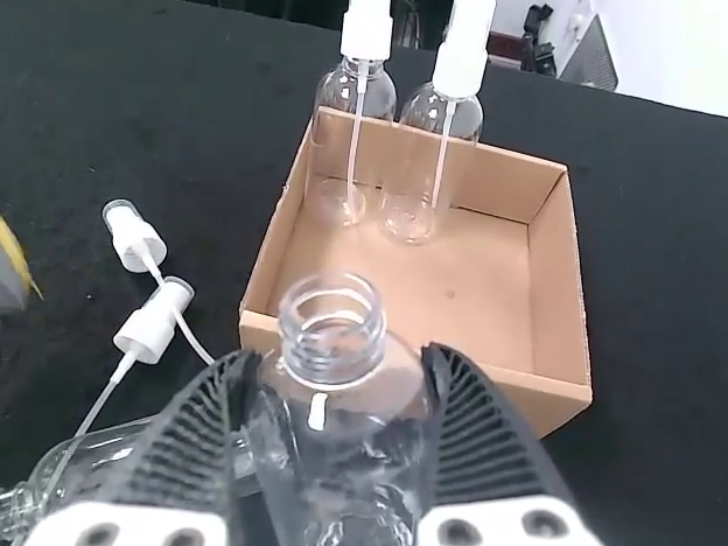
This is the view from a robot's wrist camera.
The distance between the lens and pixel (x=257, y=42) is 0.424 m.
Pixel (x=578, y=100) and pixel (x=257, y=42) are 0.270 m apart.
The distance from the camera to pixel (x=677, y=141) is 0.444 m.
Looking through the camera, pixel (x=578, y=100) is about 0.452 m away.
